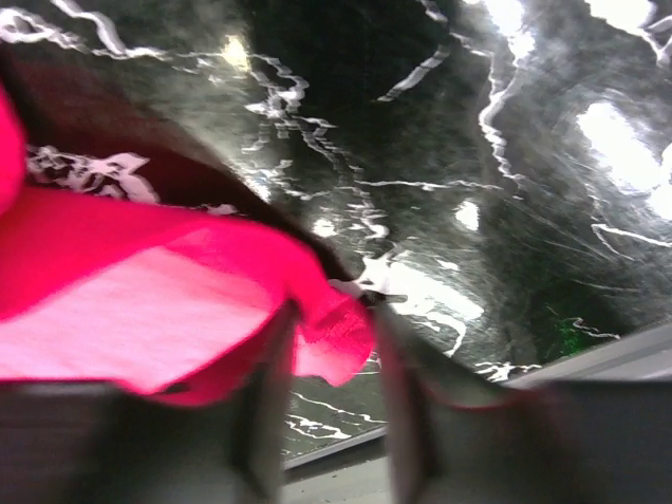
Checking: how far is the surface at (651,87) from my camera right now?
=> I'd estimate 0.085 m.
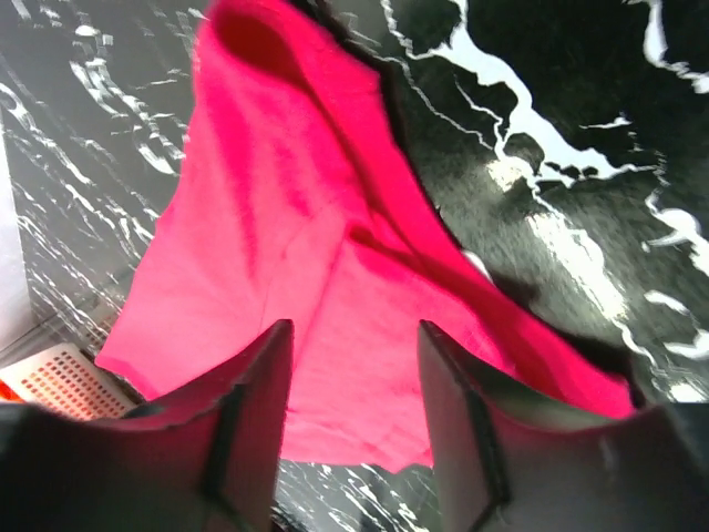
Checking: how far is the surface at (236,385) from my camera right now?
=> I'd estimate 0.088 m.
